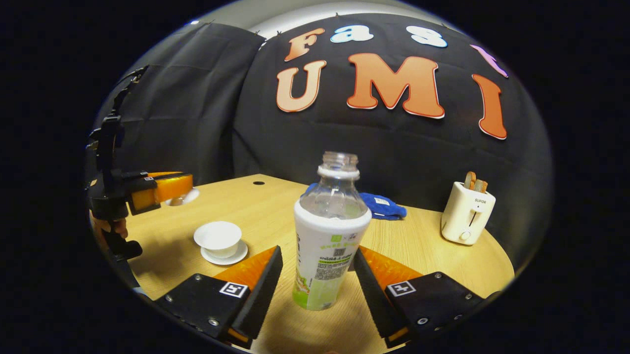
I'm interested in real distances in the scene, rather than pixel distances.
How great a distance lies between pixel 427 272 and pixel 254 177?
2.751 ft

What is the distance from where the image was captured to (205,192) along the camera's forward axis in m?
0.50

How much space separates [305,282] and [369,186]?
0.53 meters

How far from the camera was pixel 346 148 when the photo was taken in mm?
608

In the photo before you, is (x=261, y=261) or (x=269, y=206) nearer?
(x=261, y=261)

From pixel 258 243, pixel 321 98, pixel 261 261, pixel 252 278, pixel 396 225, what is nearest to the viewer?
pixel 252 278

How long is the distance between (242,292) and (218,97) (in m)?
1.08

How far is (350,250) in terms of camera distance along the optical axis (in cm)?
10.7

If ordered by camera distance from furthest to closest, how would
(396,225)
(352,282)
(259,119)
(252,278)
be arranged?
1. (259,119)
2. (396,225)
3. (352,282)
4. (252,278)

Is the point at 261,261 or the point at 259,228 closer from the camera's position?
the point at 261,261

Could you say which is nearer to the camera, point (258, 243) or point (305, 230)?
point (305, 230)

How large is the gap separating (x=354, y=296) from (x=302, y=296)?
0.299ft

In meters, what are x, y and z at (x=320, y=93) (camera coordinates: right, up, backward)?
(0.022, 0.416, -0.613)

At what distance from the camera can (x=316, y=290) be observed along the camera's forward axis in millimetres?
119

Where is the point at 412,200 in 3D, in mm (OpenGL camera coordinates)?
(367, -97, -518)

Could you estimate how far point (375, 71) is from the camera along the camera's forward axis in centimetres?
47.3

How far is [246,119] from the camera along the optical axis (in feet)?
2.89

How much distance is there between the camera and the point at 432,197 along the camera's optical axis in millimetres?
471

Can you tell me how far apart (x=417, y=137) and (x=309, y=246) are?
54.5 centimetres

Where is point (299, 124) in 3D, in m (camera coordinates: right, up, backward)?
(-0.069, 0.275, -0.693)

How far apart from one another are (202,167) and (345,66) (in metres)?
0.95

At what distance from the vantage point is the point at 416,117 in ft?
1.44

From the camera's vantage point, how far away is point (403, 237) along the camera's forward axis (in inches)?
12.69
